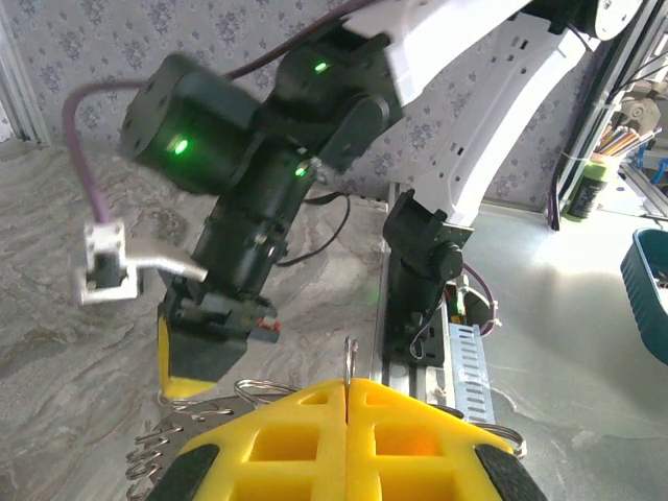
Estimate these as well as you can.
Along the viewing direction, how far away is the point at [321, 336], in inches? 18.7 inches
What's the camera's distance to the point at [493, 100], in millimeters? 376 millimeters
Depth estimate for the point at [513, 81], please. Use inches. 14.3 inches
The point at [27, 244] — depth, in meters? 0.537 meters
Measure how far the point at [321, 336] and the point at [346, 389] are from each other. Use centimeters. 39.7 centimeters
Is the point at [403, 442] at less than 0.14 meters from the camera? Yep
